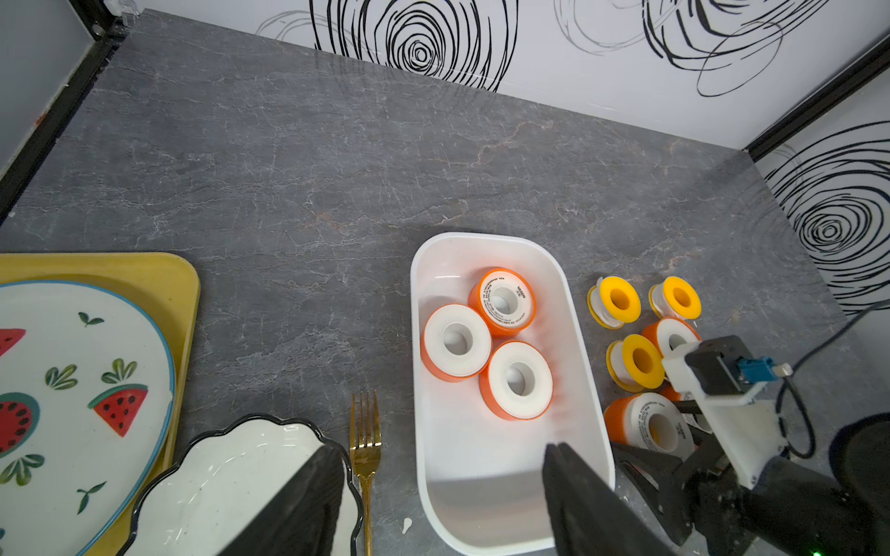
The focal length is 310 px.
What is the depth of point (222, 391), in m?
0.266
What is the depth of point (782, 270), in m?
0.531
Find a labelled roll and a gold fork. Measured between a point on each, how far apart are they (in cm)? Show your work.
Labelled roll: at (517, 377), depth ≈ 32.1 cm
Gold fork: at (366, 443), depth ≈ 27.3 cm
Difference in the image plane ≈ 14.9 cm
Depth difference = 32.1 - 27.3 = 4.8 cm
Total distance = √(difference in the image plane² + depth difference²) = √(14.9² + 4.8²) = 15.7 cm
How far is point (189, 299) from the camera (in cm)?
28.3
